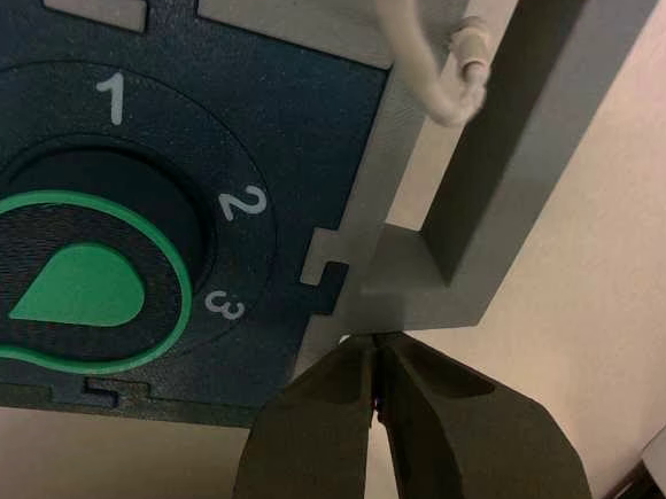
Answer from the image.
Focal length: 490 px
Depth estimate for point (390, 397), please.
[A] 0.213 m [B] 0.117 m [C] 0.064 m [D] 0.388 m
B
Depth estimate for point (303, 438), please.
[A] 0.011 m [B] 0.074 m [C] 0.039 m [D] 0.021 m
B
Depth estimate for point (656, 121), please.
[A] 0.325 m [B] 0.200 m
B
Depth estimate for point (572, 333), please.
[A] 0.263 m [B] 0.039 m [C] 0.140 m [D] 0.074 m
A
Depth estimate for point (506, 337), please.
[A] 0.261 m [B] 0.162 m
A
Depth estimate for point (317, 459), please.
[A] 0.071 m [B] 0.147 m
A
